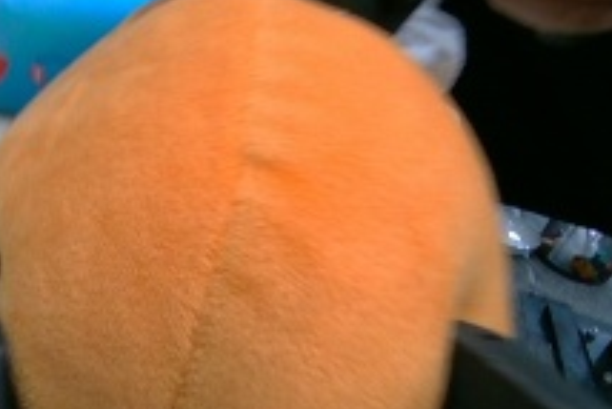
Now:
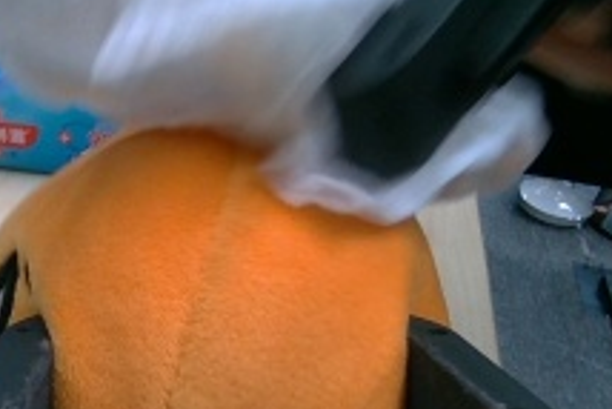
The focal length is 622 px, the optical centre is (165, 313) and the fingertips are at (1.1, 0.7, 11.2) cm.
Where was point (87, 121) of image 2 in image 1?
[64, 55]
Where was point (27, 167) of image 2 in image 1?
out of view
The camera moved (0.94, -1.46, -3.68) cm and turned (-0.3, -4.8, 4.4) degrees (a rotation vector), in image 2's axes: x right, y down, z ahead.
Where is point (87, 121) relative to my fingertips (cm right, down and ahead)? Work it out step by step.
Same point in image 1: (64, 55)
Lens distortion: small
Corrected for the turn = (64, 55) rotated by (0.3, 4.8, -4.4) degrees = (97, 61)
Parallax in y = 61 − 121 = -60 px
Pixels from centre = 61 − 313 = -252 px
Depth = (focal length × move down − pixels from centre × move ahead) ÷ parallax = (622 × (-1.46) − (-252) × (-3.68)) ÷ (-60) = (-908.12 − 927.36) ÷ (-60) = -1835.48 ÷ (-60) = 30.6 cm
Right of the camera = (x − centre x) × depth ÷ focal length = (87 − 165) × 30.6 ÷ 622 = -3.8 cm
Down from the camera = (y − centre y) × depth ÷ focal length = (121 − 313) × 30.6 ÷ 622 = -9.4 cm
From the fingertips = (right, down, depth) − fingertips = (-3.8, -9.4, 30.6) − (1.1, 0.7, 11.2) = (-4.9, -10.1, 19.4) cm
Between the fingers? no
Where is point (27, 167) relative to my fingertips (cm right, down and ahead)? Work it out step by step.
Same point in image 1: out of view, so can't triangulate
Depth ≈ 32.7 cm
Right of the camera = (x − centre x) × depth ÷ focal length = (27 − 165) × 32.7 ÷ 622 = -7.3 cm
Down from the camera = (y − centre y) × depth ÷ focal length = (167 − 313) × 32.7 ÷ 622 = -7.7 cm
From the fingertips = (right, down, depth) − fingertips = (-7.3, -7.7, 32.7) − (1.1, 0.7, 11.2) = (-8.4, -8.4, 21.5) cm
Between the fingers? no
